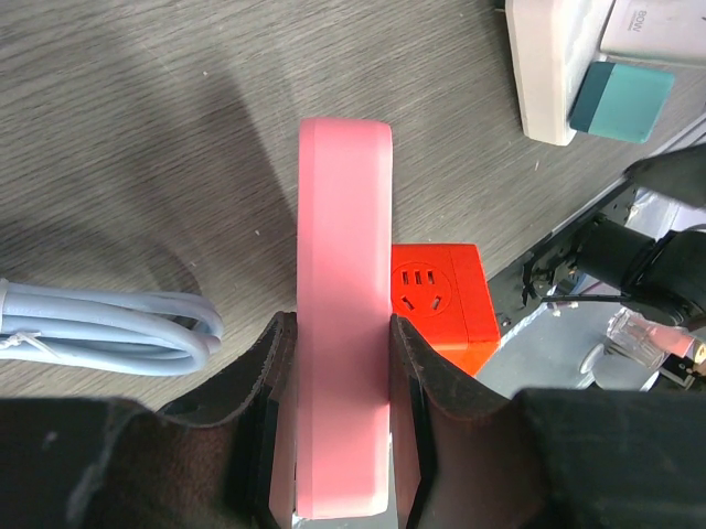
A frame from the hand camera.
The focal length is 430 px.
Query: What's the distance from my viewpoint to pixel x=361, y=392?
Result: approx. 133 mm
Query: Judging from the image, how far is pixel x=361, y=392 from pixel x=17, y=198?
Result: approx. 137 mm
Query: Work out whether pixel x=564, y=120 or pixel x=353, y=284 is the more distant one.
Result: pixel x=564, y=120
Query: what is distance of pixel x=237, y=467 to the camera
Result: approx. 57 mm
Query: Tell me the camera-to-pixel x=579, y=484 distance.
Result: approx. 30 mm
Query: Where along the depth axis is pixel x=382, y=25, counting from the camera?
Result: approx. 205 mm
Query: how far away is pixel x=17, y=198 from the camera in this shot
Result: approx. 150 mm
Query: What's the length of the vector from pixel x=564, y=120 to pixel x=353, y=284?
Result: approx. 221 mm
